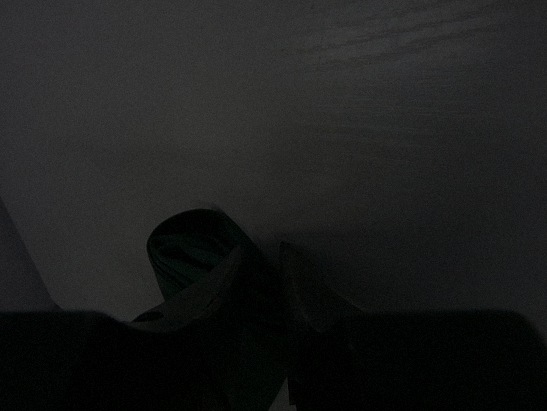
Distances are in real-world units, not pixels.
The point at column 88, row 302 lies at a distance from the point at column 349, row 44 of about 49 cm.
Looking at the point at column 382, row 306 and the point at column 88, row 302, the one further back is the point at column 88, row 302.
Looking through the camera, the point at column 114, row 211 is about 26 cm away.
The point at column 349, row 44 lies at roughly 10 cm from the camera.
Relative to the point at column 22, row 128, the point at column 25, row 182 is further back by 8 cm.
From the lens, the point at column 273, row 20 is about 11 cm away.
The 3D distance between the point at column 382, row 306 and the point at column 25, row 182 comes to 46 cm.
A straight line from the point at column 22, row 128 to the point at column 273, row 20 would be 34 cm long.
